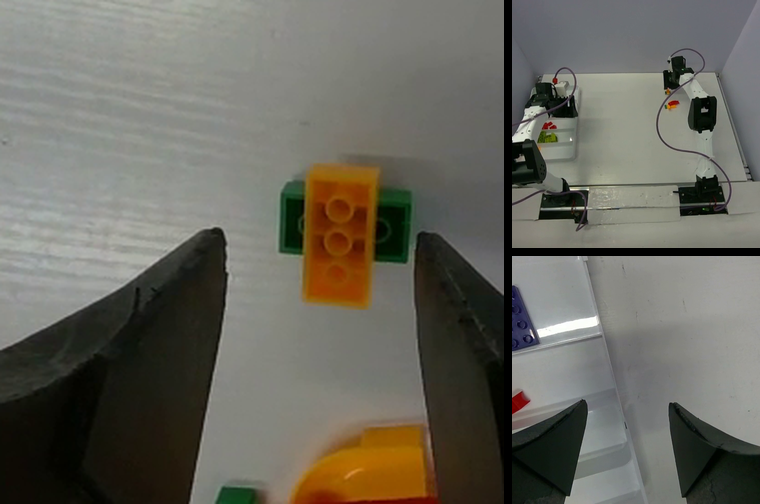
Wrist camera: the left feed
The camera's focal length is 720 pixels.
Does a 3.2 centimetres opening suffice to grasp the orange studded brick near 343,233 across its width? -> Yes
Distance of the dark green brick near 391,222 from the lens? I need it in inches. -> 6.9 inches
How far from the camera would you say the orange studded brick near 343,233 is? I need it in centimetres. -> 16.8 centimetres
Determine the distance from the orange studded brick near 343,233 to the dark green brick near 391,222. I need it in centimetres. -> 1.4 centimetres
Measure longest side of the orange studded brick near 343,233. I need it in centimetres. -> 3.3 centimetres
